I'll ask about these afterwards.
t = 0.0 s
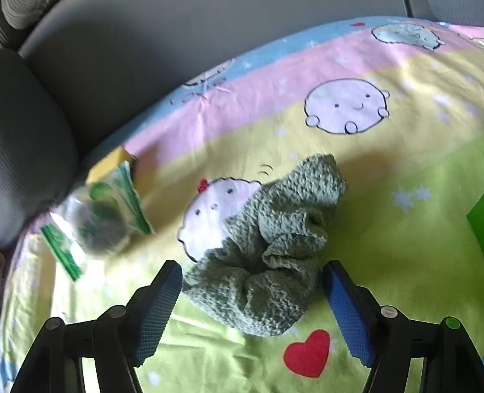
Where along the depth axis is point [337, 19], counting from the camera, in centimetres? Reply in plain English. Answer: Close to 31.4cm.
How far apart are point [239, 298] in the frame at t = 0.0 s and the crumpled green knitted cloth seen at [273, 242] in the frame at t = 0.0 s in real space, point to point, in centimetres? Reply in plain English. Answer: They're about 3.1cm apart.
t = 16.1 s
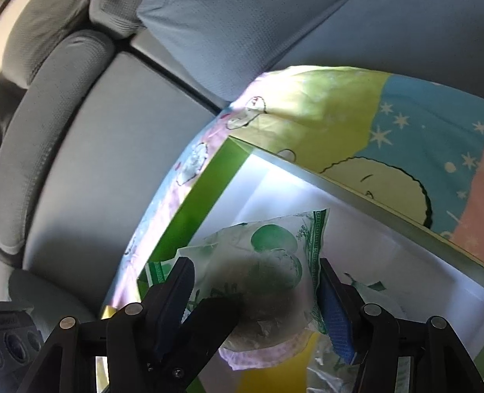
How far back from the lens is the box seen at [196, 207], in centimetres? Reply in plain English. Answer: Close to 25.7cm.
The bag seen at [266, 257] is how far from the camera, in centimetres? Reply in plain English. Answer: That's 10.4cm.
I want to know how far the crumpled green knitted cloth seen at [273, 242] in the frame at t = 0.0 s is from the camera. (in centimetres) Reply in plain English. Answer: Its depth is about 11.3cm.
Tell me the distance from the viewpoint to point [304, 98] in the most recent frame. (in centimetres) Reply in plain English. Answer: Roughly 32.0cm.
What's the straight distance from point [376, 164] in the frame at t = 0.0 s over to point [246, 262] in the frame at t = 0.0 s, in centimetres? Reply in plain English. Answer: About 10.3cm apart.
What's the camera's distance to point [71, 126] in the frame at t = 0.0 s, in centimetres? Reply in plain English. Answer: 40.2cm, roughly.
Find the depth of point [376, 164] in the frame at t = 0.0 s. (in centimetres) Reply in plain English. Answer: The camera is 13.9cm from point [376, 164] in the frame at t = 0.0 s.
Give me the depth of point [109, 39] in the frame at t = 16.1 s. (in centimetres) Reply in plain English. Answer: Depth: 45.0cm.
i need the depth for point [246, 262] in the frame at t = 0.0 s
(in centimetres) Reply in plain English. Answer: About 11.8cm from the camera.
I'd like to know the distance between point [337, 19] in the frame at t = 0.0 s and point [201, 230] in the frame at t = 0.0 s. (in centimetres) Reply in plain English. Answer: About 40.9cm apart.
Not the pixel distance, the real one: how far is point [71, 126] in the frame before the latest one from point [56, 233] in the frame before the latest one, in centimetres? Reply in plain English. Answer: About 33.7cm, straight-line.
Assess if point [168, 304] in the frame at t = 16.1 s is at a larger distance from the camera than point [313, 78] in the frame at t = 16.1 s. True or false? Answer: false
